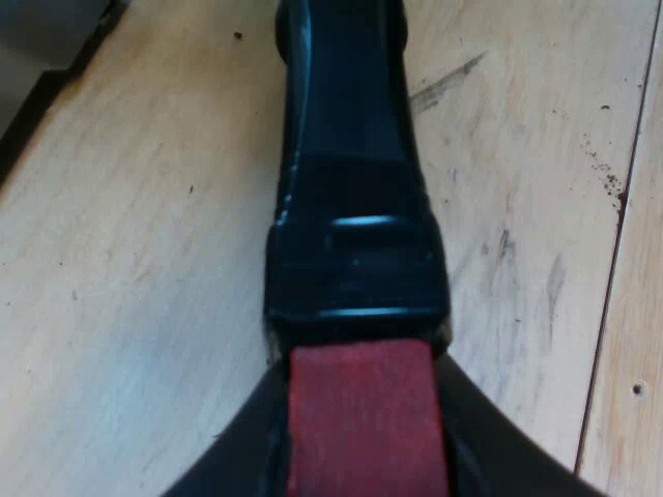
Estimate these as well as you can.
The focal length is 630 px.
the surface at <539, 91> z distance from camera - 29 centimetres
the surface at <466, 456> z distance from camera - 8 centimetres
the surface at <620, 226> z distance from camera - 27 centimetres
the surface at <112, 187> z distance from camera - 27 centimetres
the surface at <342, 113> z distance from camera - 11 centimetres
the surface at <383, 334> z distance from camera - 9 centimetres
